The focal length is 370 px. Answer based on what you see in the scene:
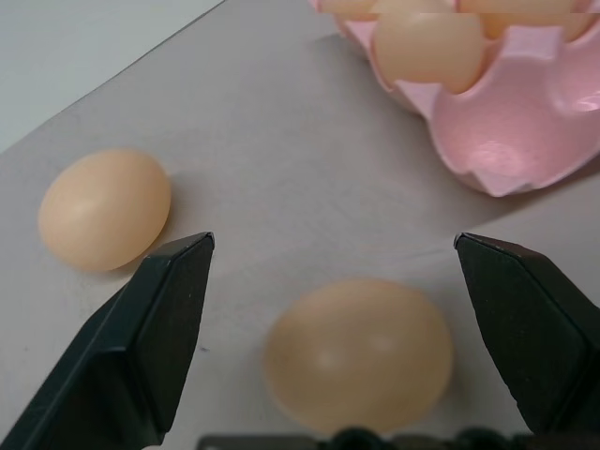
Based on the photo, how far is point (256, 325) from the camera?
11.5 centimetres

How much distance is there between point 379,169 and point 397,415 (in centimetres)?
8.9

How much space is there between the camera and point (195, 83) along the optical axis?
189mm

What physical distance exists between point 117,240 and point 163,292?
66mm

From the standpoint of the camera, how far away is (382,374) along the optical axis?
0.091 meters

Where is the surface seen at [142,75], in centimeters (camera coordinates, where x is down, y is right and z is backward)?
(-8.3, -8.6, -20.0)

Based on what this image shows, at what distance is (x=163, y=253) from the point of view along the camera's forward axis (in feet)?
0.258

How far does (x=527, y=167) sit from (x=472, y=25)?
0.053 metres

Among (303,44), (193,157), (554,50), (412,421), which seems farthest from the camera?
(303,44)

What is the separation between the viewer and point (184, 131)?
0.562 ft

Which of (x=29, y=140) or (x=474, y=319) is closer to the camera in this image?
(x=474, y=319)

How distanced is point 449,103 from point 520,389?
0.309 feet

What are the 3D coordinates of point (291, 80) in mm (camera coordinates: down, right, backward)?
(-72, -4, -180)

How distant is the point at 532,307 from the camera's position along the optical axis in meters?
0.071

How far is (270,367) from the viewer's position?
0.103 metres

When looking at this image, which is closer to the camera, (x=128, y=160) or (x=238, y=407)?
(x=238, y=407)

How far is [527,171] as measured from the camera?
0.123 meters

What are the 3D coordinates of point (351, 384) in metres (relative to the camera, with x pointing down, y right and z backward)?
(0.039, 0.013, -0.091)

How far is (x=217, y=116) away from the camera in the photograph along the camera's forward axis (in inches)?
6.84

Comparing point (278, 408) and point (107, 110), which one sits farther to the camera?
point (107, 110)

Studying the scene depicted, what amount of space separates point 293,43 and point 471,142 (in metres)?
0.114

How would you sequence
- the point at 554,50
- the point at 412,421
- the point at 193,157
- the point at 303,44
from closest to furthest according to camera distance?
1. the point at 412,421
2. the point at 554,50
3. the point at 193,157
4. the point at 303,44

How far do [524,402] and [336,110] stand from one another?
131mm
